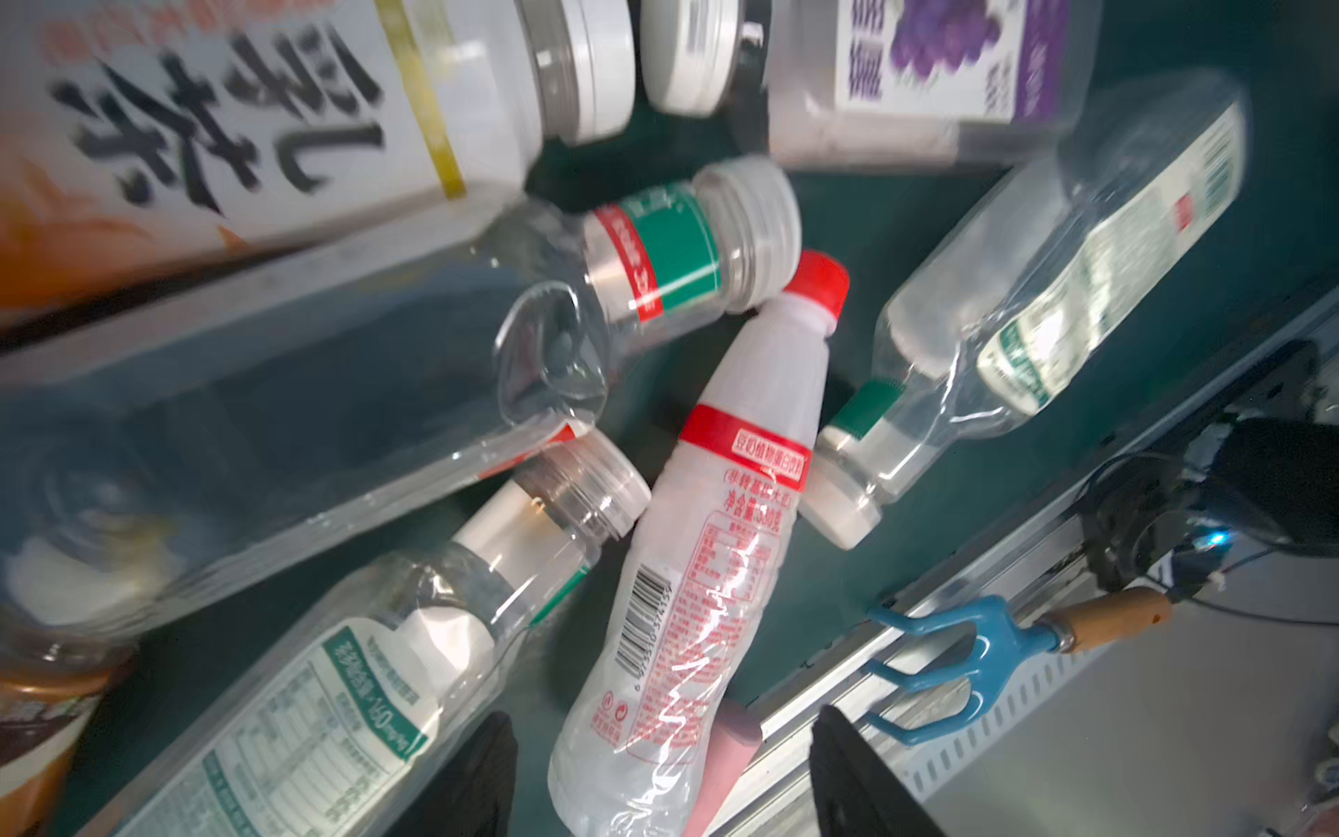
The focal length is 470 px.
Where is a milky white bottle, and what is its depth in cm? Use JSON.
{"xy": [713, 533], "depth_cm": 15.5}
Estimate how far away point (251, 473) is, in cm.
10.4
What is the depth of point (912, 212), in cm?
20.5
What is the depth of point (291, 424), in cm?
10.5
